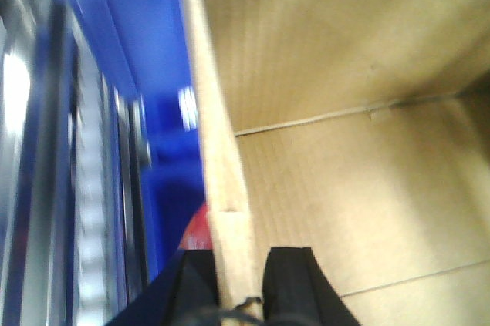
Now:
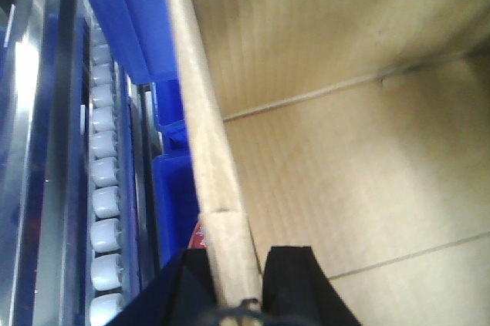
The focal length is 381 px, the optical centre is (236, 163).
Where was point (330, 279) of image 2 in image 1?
hidden
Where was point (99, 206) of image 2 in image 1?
[86, 217]
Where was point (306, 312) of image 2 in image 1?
on the gripper
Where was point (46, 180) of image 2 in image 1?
[33, 192]
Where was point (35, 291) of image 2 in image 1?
[20, 305]
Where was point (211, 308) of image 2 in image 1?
on the gripper
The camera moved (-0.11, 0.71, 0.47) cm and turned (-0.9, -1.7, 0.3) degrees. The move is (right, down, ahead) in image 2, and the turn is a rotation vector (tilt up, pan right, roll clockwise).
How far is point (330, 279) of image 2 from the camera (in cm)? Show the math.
Same point in image 1: hidden, so can't triangulate
Estimated depth ≈ 28.2 cm
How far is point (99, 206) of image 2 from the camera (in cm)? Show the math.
Same point in image 1: (86, 217)
Lens distortion: small
Corrected for the turn = (86, 217) rotated by (0.9, 1.7, -0.3) degrees = (99, 211)
Disparity in y = 211 − 206 = 5 px, too small to triangulate
Estimated depth ≈ 42.6 cm
